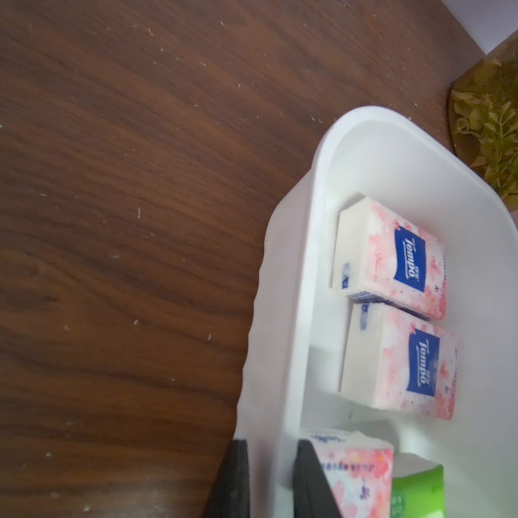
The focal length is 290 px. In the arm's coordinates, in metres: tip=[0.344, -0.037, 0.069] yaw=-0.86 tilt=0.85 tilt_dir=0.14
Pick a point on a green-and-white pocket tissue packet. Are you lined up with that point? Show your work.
Green-and-white pocket tissue packet: pixel (417, 500)
Where the gripper would land if lowered vertically: (270, 442)
Error right in the image ~ 0.095 m
Error up in the image ~ -0.042 m
Image right, in the arm's axes = (cos(yaw), sin(yaw)) = (cos(-0.86), sin(-0.86)) = (0.652, -0.758)
Image up, in the arm's axes = (-sin(yaw), cos(yaw)) = (0.758, 0.652)
Move = error right * image right + error up * image up = 0.095 * (0.652, -0.758) + (-0.042) * (0.758, 0.652) = (0.030, -0.099) m
Goal = tip + move = (0.344, -0.037) + (0.030, -0.099) = (0.374, -0.136) m
Length of the move = sqrt(0.030**2 + (-0.099)**2) = 0.103 m
Lined up (within 0.02 m)? 0.103 >= 0.02, so no
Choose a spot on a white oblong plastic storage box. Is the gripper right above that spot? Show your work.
White oblong plastic storage box: pixel (379, 159)
Where the gripper would land if lowered vertically: (270, 442)
Error right in the image ~ 0.063 m
Error up in the image ~ 0.121 m
Image right, in the arm's axes = (cos(yaw), sin(yaw)) = (cos(-0.86), sin(-0.86)) = (0.652, -0.758)
Image up, in the arm's axes = (-sin(yaw), cos(yaw)) = (0.758, 0.652)
Move = error right * image right + error up * image up = 0.063 * (0.652, -0.758) + 0.121 * (0.758, 0.652) = (0.133, 0.031) m
Goal = tip + move = (0.344, -0.037) + (0.133, 0.031) = (0.477, -0.006) m
Length of the move = sqrt(0.133**2 + 0.031**2) = 0.137 m
Lined up (within 0.02 m)? 0.137 >= 0.02, so no
